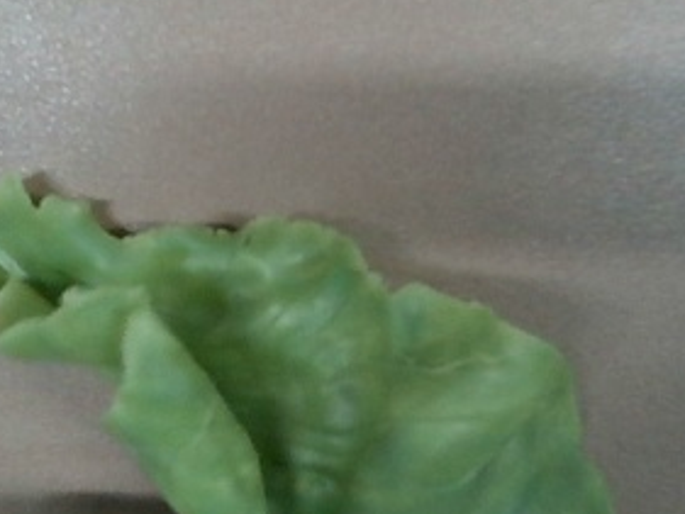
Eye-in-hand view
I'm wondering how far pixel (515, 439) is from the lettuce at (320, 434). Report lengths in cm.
The segment joining the lettuce at (320, 434) and pixel (515, 439) has a length of 2.8 cm.
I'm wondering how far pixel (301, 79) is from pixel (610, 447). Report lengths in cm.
The segment joining pixel (610, 447) and pixel (301, 79) has a length of 8.2 cm.
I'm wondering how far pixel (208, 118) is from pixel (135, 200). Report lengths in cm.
The segment joining pixel (135, 200) and pixel (208, 118) has a length of 1.8 cm.
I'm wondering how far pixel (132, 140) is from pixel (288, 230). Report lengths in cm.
The segment joining pixel (288, 230) and pixel (132, 140) has a length of 3.4 cm.
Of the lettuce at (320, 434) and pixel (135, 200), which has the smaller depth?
Of pixel (135, 200) and the lettuce at (320, 434), the one nearer the lens is the lettuce at (320, 434).
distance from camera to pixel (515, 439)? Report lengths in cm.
Pixel (515, 439) lies at roughly 13.4 cm from the camera.
